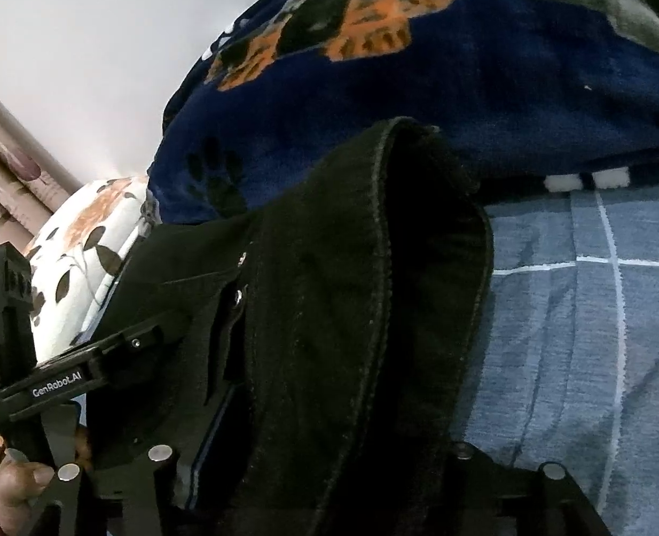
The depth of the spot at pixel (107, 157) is 60.7 cm.
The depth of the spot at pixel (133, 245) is 47.1 cm.
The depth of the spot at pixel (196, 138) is 24.0 cm.
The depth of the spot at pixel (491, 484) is 5.9 cm.
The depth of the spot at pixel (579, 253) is 11.3 cm.
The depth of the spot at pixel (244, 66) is 20.4 cm.
